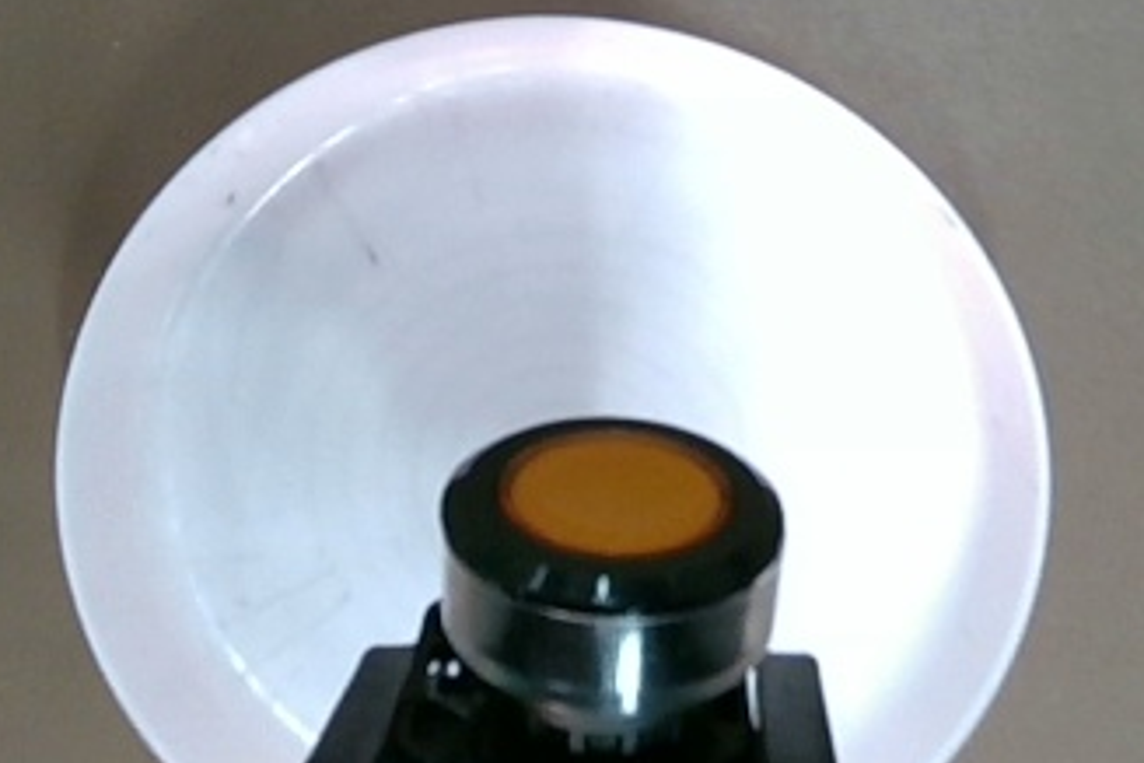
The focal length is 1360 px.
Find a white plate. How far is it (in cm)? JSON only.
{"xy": [488, 229], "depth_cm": 24.8}
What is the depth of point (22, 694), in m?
0.276
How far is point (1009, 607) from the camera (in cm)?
26.0
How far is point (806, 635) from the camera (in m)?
0.270
